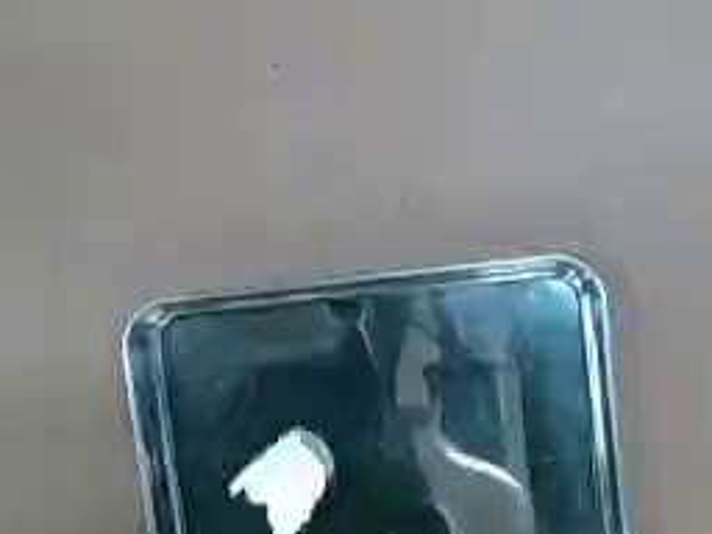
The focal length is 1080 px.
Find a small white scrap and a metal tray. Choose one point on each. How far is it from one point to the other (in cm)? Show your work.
Small white scrap: at (282, 476), depth ≈ 60.4 cm
Metal tray: at (376, 446), depth ≈ 60.2 cm
Gap across the image ≈ 5.6 cm
Depth gap = 60.4 - 60.2 = 0.2 cm
Total distance = sqrt(gap across the image^2 + depth gap^2) = sqrt(5.6^2 + 0.2^2) = 5.6 cm
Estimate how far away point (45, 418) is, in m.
0.606
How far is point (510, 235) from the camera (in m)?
0.597
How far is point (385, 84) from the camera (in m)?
0.588
